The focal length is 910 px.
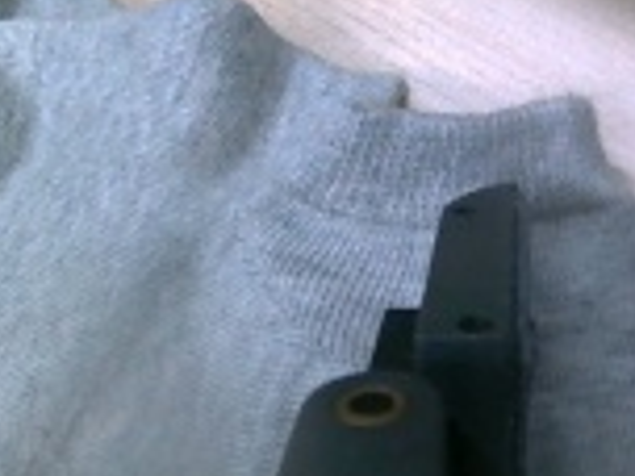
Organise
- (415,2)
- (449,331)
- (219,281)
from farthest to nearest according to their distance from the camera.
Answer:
(415,2)
(219,281)
(449,331)

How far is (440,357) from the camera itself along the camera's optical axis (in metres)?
0.071

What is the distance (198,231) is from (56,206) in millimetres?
25

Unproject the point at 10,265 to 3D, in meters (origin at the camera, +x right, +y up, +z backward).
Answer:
(-0.041, -0.004, -0.138)

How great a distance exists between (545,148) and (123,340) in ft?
0.189

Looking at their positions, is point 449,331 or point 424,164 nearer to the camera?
point 449,331

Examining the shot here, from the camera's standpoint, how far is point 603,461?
0.288 feet

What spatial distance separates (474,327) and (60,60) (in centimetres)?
10.3

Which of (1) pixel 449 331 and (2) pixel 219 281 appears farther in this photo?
(2) pixel 219 281

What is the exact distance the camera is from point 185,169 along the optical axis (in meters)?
0.129

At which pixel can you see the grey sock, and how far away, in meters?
(119, 252), 0.127 meters

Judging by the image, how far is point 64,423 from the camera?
0.387 feet

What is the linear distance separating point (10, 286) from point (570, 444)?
0.081 metres

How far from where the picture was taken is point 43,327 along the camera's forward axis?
0.127 m

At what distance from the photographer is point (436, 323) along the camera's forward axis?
0.073 metres

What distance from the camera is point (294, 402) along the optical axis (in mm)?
105

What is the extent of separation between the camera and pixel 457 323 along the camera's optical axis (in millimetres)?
73

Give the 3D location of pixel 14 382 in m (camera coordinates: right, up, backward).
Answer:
(-0.036, -0.018, -0.124)
